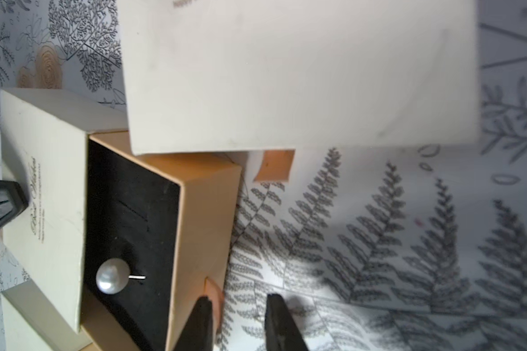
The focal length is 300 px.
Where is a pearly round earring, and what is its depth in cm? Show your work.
Position in the image: (113, 275)
Edge pixels: (109, 259), (124, 287)
Span in the image = sqrt((124 - 109)**2 + (287 - 259)**2) = 32 px
Actual span ~ 1.3 cm
Distance = focal length * actual span / span in the image = 300 * 1.3 / 32 = 12.2 cm
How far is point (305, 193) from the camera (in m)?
0.10
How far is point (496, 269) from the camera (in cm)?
7.5
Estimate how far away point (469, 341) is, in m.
0.08
